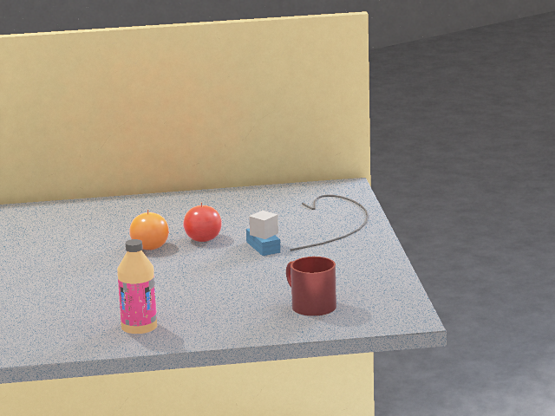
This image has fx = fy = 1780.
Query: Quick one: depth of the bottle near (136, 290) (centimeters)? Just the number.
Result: 314
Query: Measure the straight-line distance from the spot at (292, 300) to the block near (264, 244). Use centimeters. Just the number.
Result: 27
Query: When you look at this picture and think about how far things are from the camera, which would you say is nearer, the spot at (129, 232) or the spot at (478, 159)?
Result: spot at (129, 232)
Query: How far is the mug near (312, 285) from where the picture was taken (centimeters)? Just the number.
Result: 319
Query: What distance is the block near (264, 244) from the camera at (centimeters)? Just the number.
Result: 348
